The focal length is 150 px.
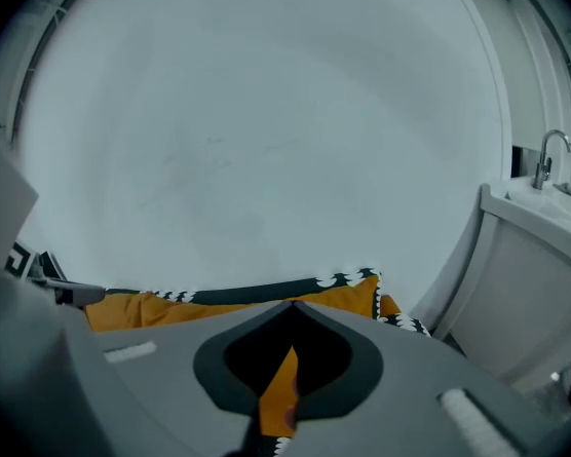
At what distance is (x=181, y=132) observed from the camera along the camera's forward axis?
0.852ft

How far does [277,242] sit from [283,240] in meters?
0.015

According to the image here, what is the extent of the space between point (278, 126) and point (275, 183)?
0.347 ft

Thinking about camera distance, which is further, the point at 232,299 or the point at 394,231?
the point at 232,299

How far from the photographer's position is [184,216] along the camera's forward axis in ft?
1.105

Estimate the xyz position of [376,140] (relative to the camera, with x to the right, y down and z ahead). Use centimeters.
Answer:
(17.3, -17.1, 24.7)

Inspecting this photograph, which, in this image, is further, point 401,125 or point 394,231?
point 394,231

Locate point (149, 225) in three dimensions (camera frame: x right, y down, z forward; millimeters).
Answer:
(-373, -8, 354)

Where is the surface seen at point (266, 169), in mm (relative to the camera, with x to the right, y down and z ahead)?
(-37, -112, 287)

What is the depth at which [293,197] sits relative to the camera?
30.6cm

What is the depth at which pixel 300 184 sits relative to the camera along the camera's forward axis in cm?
29.5

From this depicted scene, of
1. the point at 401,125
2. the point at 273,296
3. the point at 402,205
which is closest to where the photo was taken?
the point at 401,125

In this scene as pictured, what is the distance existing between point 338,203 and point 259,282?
28.1 centimetres

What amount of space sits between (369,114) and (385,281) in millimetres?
420

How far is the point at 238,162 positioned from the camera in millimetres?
283

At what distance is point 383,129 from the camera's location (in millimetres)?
237

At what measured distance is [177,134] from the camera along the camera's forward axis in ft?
0.854

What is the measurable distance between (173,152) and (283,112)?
245 mm

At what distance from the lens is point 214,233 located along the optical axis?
35.0 centimetres

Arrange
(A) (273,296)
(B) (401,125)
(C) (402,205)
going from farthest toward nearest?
(A) (273,296) → (C) (402,205) → (B) (401,125)

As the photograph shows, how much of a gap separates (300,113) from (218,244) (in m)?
0.333

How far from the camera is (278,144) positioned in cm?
26.6

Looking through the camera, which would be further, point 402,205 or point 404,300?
point 404,300
